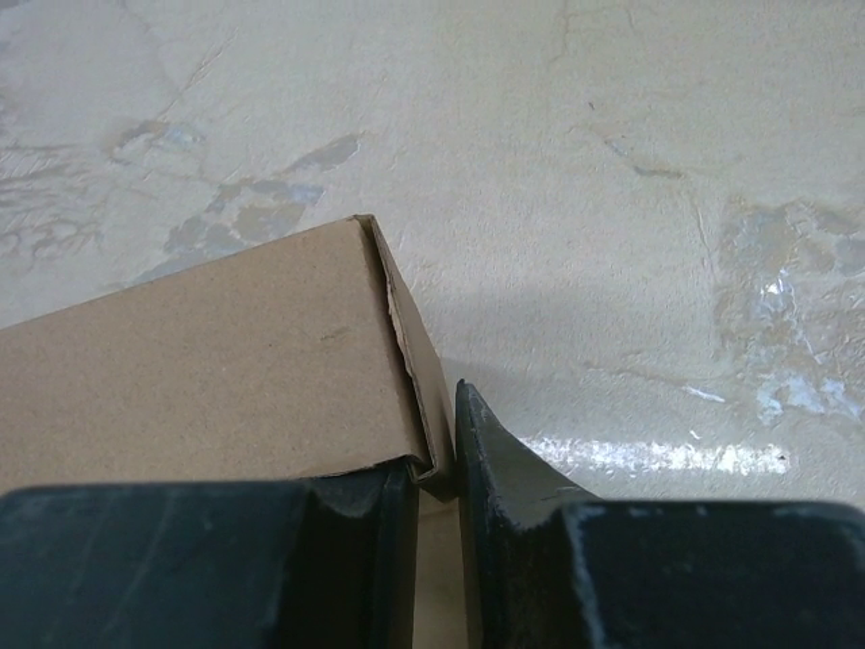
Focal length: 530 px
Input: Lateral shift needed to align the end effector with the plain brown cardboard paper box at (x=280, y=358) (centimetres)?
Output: 2.7 cm left
